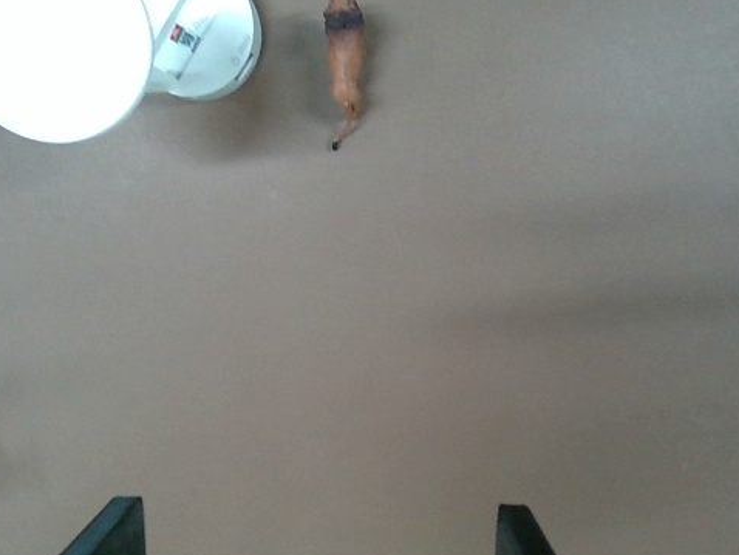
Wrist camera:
The camera depth at the surface at (x=650, y=288) is 0.607 metres.
The z-distance from the camera to the surface at (x=642, y=105) is 0.576 metres.
The camera depth at the surface at (x=314, y=364) is 0.621 metres.
The z-distance from the camera to the surface at (x=614, y=427) is 0.634 metres.
The real-world distance between the surface at (x=164, y=189) and the surface at (x=314, y=364) is approximately 0.230 metres.
The distance from the camera to the surface at (x=249, y=183) is 0.588 metres.
